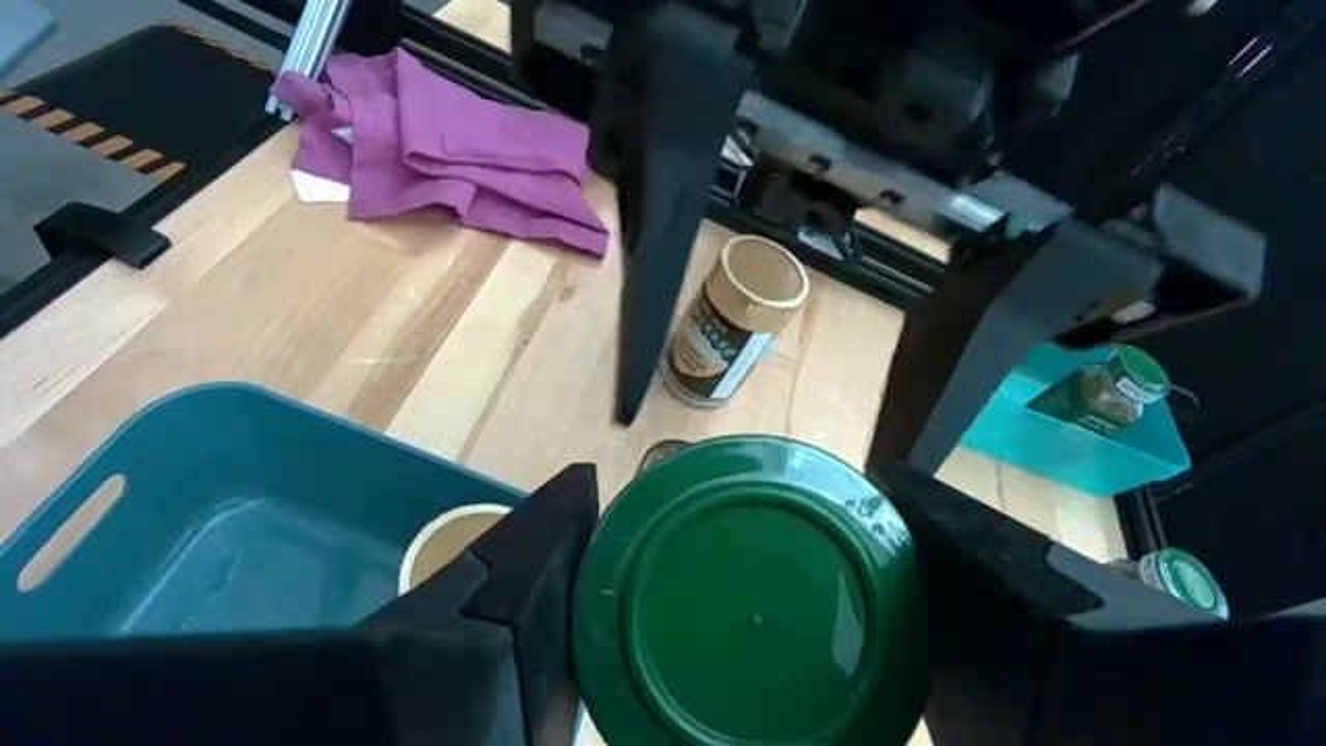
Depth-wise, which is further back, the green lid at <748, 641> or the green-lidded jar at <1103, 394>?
the green-lidded jar

